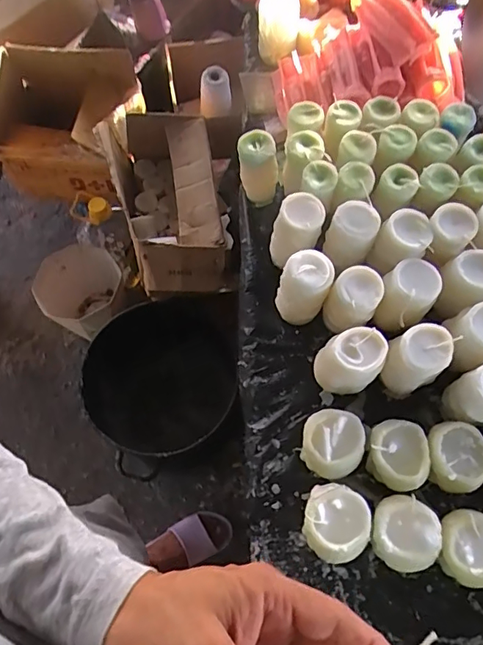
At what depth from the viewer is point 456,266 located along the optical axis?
61.8 centimetres

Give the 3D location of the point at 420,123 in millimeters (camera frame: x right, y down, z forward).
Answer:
(260, -289, 712)

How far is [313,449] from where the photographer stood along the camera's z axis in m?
0.564

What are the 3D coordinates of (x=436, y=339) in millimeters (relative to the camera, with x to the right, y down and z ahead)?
(228, 20, 575)

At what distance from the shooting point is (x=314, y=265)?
24.03 inches

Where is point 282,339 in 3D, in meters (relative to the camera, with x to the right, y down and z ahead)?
(0.057, 0.024, 0.682)

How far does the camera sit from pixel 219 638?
0.223m

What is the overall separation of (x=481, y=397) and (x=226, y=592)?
419mm

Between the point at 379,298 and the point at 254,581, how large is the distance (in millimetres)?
416

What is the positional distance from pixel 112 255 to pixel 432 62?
0.847 m

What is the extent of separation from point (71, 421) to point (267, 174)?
89.5cm

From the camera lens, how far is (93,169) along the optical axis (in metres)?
1.243

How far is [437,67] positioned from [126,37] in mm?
1135

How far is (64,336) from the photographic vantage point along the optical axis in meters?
1.345

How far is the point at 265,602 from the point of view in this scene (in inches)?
9.67

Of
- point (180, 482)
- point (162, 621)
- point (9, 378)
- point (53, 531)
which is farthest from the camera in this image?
point (9, 378)

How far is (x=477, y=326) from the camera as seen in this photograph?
1.919ft

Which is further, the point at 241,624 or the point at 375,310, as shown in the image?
the point at 375,310

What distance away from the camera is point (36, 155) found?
1215mm

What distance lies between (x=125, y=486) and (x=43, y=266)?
0.611 m

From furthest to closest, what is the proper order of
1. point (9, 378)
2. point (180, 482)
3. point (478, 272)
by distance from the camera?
point (9, 378)
point (180, 482)
point (478, 272)

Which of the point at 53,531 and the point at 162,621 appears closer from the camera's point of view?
the point at 162,621
